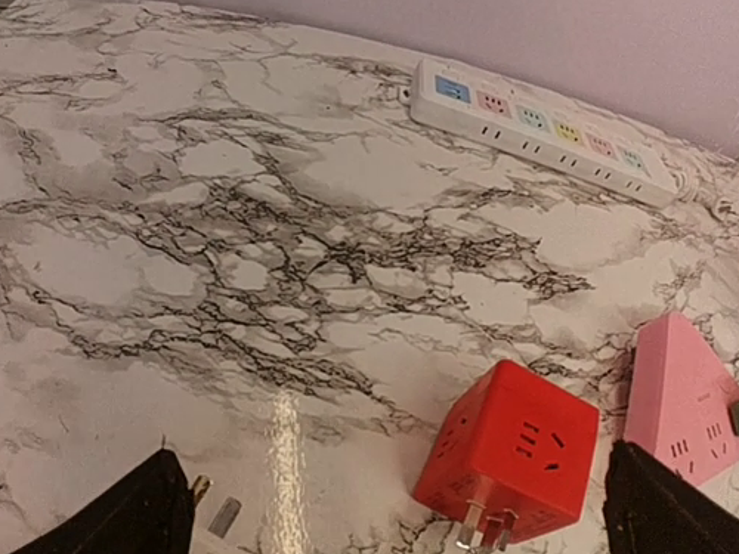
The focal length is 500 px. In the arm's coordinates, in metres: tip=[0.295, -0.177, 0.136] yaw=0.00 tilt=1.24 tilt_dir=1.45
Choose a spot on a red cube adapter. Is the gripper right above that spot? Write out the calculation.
Red cube adapter: at (506, 472)
Where the gripper would land: (294, 551)
Gap right in the picture ≈ 0.071 m
Gap up in the picture ≈ 0.028 m
Picture right, in the arm's axes = (cos(yaw), sin(yaw)) = (cos(0.00), sin(0.00)) = (1.000, 0.000)
Picture up, in the arm's axes = (-sin(yaw), cos(yaw)) = (0.000, 1.000)
Move = gap right × picture right + gap up × picture up = 0.071 × (1.000, 0.000) + 0.028 × (0.000, 1.000) = (0.071, 0.028) m
Target = tip + move = (0.295, -0.177) + (0.071, 0.028) = (0.366, -0.149) m
Distance to move = √(0.071² + 0.028²) = 0.076 m
Lined up (within 0.02 m)? 0.076 ≥ 0.02, so no
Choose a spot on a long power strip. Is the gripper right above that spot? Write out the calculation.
Long power strip: at (453, 101)
Where the gripper would land: (294, 551)
Gap right in the picture ≈ 0.090 m
Gap up in the picture ≈ 0.350 m
Picture right, in the arm's axes = (cos(yaw), sin(yaw)) = (cos(0.00), sin(0.00)) = (1.000, 0.000)
Picture up, in the arm's axes = (-sin(yaw), cos(yaw)) = (0.000, 1.000)
Move = gap right × picture right + gap up × picture up = 0.090 × (1.000, 0.000) + 0.350 × (0.000, 1.000) = (0.090, 0.350) m
Target = tip + move = (0.295, -0.177) + (0.090, 0.350) = (0.385, 0.173) m
Distance to move = √(0.090² + 0.350²) = 0.361 m
Lined up (within 0.02 m)? 0.361 ≥ 0.02, so no
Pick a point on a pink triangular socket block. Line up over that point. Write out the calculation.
Pink triangular socket block: at (683, 393)
Where the gripper would land: (294, 551)
Gap right in the picture ≈ 0.221 m
Gap up in the picture ≈ 0.082 m
Picture right, in the arm's axes = (cos(yaw), sin(yaw)) = (cos(0.00), sin(0.00)) = (1.000, 0.000)
Picture up, in the arm's axes = (-sin(yaw), cos(yaw)) = (0.000, 1.000)
Move = gap right × picture right + gap up × picture up = 0.221 × (1.000, 0.000) + 0.082 × (0.000, 1.000) = (0.221, 0.082) m
Target = tip + move = (0.295, -0.177) + (0.221, 0.082) = (0.516, -0.095) m
Distance to move = √(0.221² + 0.082²) = 0.236 m
Lined up already (within 0.02 m)? 0.236 ≥ 0.02, so no
